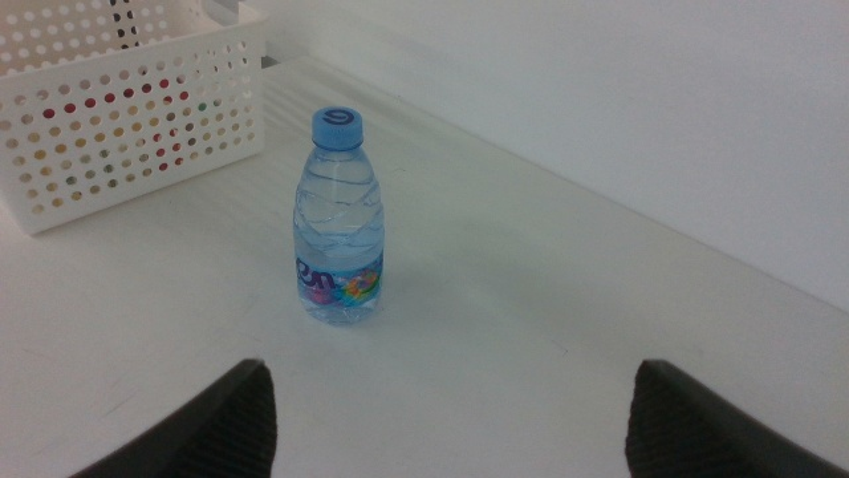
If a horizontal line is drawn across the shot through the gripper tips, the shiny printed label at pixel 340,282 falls above it.
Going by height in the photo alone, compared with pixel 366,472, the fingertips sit higher.
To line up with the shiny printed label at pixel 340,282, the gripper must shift left.
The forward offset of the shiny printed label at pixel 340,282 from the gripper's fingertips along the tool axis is 28.6 centimetres.
